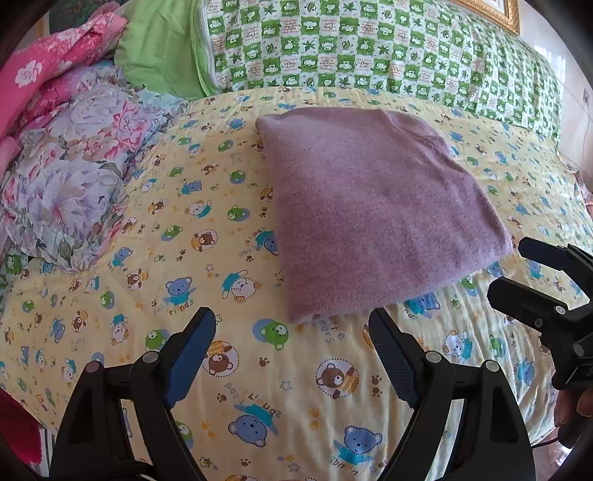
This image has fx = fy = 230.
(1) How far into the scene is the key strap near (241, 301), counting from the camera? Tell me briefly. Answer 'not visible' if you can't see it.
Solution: not visible
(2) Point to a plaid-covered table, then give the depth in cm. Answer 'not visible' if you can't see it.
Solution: not visible
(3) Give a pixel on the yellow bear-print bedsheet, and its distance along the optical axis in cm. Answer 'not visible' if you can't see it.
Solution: (185, 229), 24.5 centimetres
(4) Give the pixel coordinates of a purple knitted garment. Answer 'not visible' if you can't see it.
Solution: (374, 207)
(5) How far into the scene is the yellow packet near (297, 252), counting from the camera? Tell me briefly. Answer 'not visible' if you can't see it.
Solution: not visible
